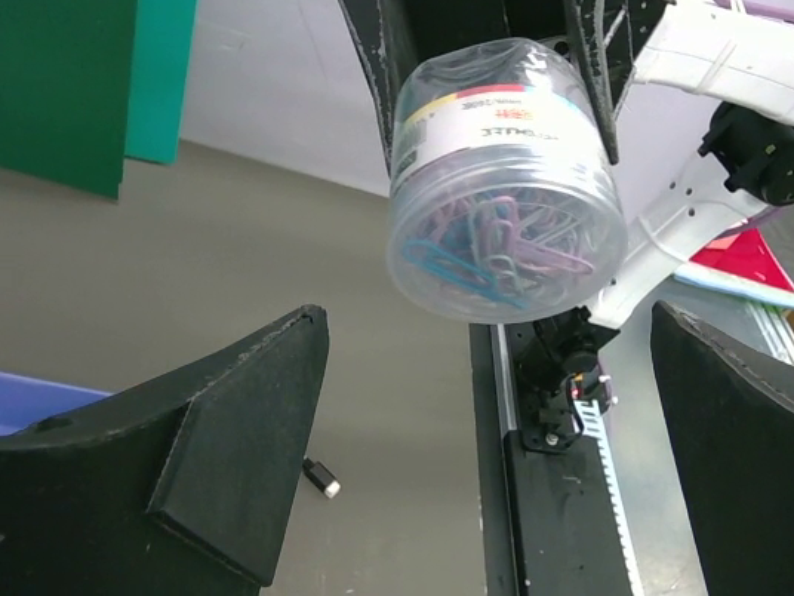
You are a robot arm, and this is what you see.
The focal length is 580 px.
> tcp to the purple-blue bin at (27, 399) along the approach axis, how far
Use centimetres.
9.7 centimetres forward.
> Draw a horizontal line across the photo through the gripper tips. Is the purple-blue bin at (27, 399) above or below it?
The purple-blue bin at (27, 399) appears below the gripper tips in the photo.
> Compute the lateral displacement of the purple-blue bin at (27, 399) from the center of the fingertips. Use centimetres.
Just about 33.5 centimetres left.
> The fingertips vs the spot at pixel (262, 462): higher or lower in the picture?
The fingertips are higher in the picture.
